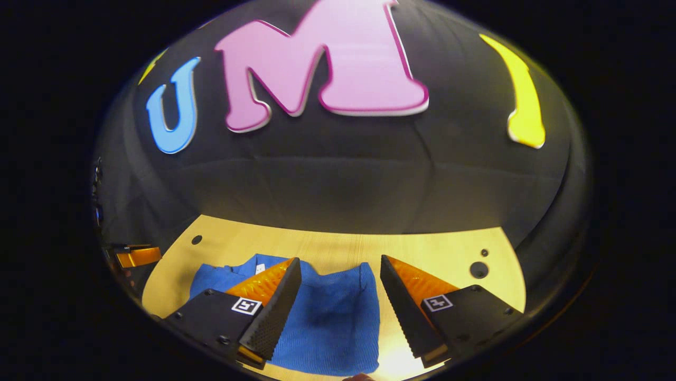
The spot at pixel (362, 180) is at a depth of 309 millimeters.
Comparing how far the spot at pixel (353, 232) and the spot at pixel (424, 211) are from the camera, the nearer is the spot at pixel (424, 211).
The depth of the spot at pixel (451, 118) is 195 millimeters.
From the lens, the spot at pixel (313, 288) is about 284 millimeters away.
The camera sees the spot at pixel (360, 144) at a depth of 262 millimeters.
